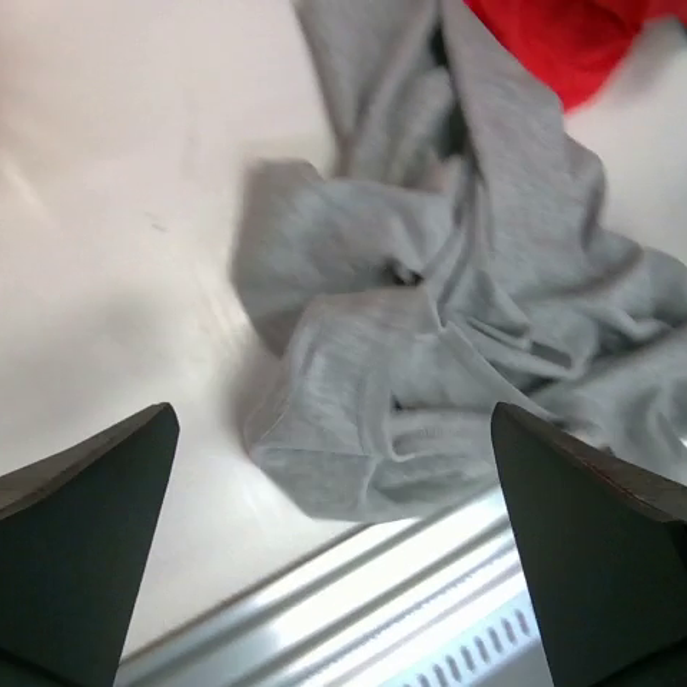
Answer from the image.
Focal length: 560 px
The left/right displacement of the red garment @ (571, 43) relative to the tool tip is 152 mm right.
The along-axis distance from the fingertips to the red garment works out to 300 mm.
